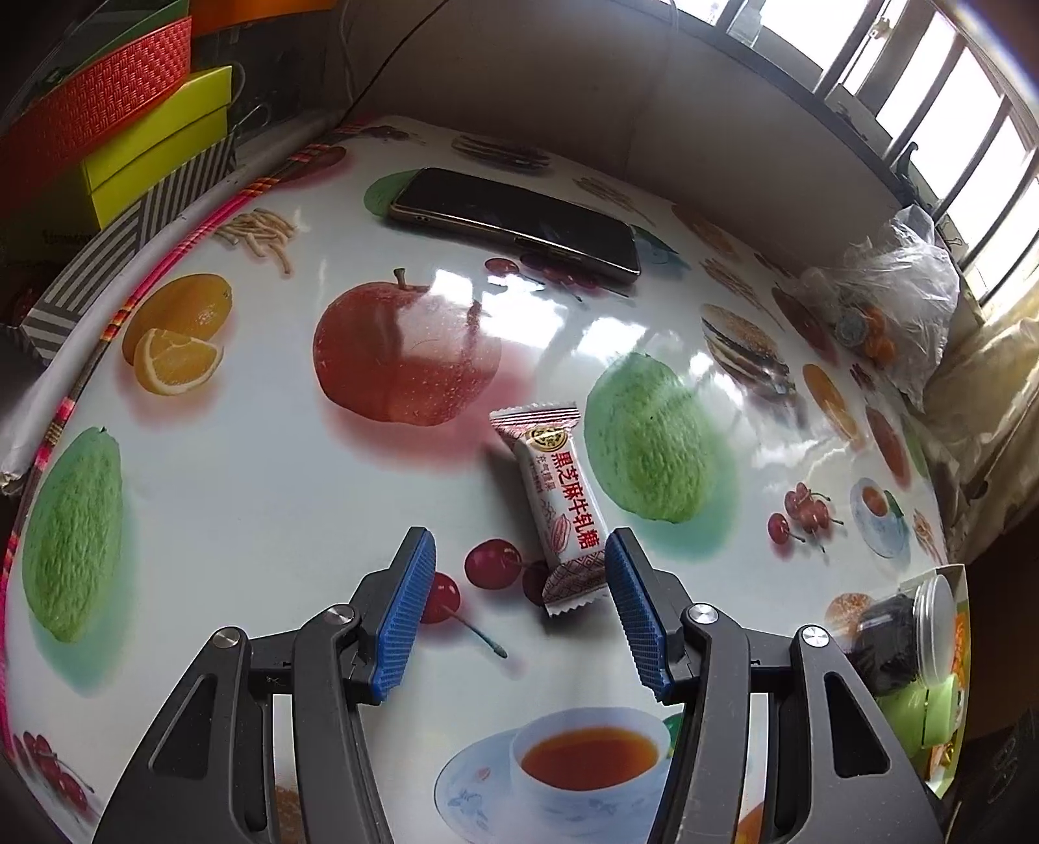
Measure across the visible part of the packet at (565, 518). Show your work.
Physical size ≈ 7.4 cm
Endpoints: (531, 404), (590, 601)
Apparent size = √((590 - 531)² + (601 - 404)²) = 206 px
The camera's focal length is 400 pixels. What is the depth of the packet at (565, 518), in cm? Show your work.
Distance = focal length · physical size / apparent size = 400 · 7.4 / 206 = 14.4 cm
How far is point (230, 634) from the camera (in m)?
0.062
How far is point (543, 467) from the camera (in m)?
0.133
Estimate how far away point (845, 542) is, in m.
0.185
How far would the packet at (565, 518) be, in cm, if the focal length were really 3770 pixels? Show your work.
Distance = focal length · physical size / apparent size = 3770 · 7.4 / 206 = 135.4 cm
